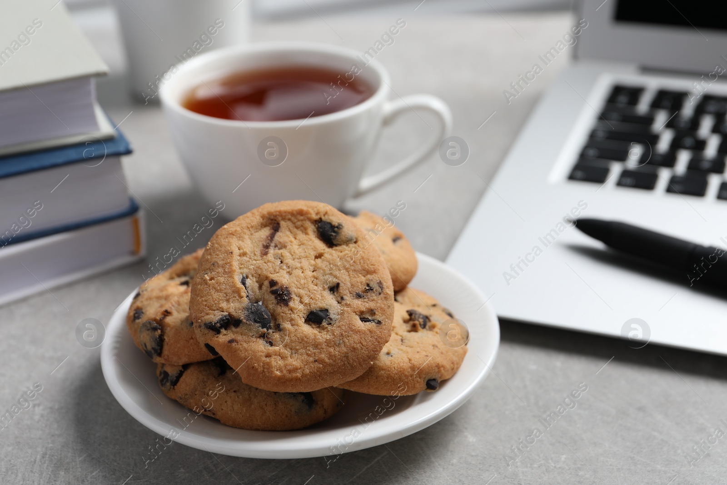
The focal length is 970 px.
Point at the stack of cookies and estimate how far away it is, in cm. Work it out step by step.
Pixel: (292, 320)
Opposite edges: (129, 328), (449, 311)
Apparent size = √((449 − 129)² + (328 − 311)²) = 320 px
Real size ≈ 9.6 cm
Depth = focal length × real size ÷ apparent size = 970 × 9.6 ÷ 320 = 29.1 cm
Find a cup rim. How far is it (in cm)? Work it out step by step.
Pixel: (272, 47)
Opposite edges: (159, 88), (388, 77)
Apparent size = √((388 − 159)² + (88 − 77)²) = 229 px
Real size ≈ 9.5 cm
Depth = focal length × real size ÷ apparent size = 970 × 9.5 ÷ 229 = 40.2 cm
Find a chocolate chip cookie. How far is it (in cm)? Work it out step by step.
Pixel: (293, 297)
Opposite edges: (200, 269), (390, 327)
Apparent size = √((390 − 200)² + (327 − 269)²) = 199 px
Real size ≈ 5.9 cm
Depth = focal length × real size ÷ apparent size = 970 × 5.9 ÷ 199 = 28.8 cm
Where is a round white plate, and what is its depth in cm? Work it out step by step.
Pixel: (331, 432)
Opposite edges: (124, 408), (494, 359)
Apparent size = √((494 − 124)² + (408 − 359)²) = 373 px
Real size ≈ 11.3 cm
Depth = focal length × real size ÷ apparent size = 970 × 11.3 ÷ 373 = 29.4 cm
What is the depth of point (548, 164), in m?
0.431
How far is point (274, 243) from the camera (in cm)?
30.1
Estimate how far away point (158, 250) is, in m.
0.400
